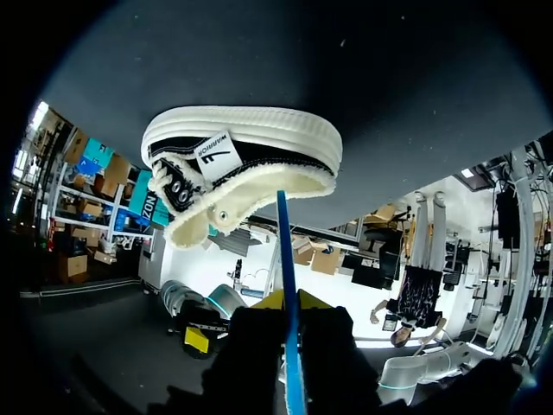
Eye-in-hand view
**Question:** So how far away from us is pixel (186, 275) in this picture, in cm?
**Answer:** 342.8 cm.

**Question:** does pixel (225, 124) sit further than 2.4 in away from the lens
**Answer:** Yep.

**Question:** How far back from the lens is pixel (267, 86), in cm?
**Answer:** 10.3 cm.

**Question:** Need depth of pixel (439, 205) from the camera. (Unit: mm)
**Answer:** 1396 mm.

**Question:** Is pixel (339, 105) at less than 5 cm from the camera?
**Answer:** Nope.

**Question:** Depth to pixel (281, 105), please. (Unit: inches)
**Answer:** 4.8 in.

